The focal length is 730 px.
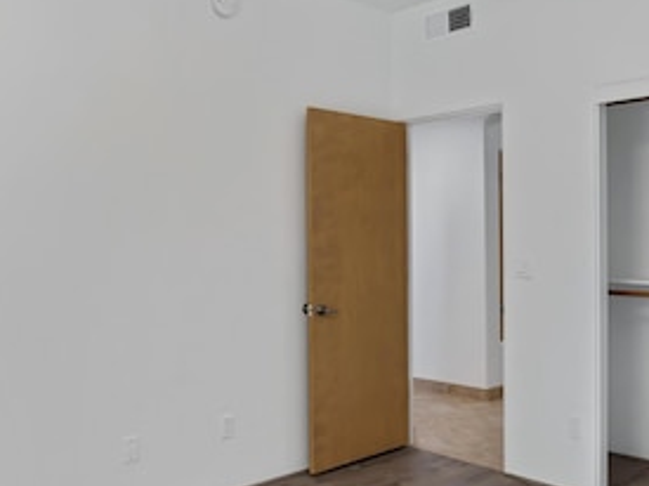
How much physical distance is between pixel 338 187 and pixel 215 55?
997 millimetres

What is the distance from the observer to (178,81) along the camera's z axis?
12.4 ft

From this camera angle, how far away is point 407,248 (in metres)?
4.64

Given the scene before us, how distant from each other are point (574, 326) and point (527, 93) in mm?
1289

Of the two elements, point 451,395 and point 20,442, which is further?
point 451,395

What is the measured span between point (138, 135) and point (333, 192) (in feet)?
3.79

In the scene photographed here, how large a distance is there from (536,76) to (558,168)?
0.52 metres

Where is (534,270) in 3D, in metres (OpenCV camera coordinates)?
(1.16, 0.15, 3.87)

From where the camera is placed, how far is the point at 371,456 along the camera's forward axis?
4.46 meters

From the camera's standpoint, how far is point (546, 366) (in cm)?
382

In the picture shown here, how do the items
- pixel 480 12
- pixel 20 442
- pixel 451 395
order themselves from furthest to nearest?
pixel 451 395
pixel 480 12
pixel 20 442

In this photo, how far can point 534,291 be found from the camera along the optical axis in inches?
152

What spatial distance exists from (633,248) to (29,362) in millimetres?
3254

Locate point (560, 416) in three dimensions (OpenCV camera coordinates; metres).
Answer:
(1.26, 0.92, 3.75)

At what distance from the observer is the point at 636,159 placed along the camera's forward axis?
413 cm

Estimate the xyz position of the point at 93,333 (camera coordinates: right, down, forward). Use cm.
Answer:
(-104, 42, 351)

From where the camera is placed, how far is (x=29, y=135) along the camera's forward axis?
3338 millimetres

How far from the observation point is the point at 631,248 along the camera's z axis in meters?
4.18

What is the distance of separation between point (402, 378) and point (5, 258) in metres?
2.42

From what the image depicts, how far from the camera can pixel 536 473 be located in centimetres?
387

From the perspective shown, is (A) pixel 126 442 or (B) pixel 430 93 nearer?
(A) pixel 126 442

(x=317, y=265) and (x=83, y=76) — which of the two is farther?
(x=317, y=265)

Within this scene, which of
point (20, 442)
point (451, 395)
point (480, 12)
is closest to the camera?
point (20, 442)
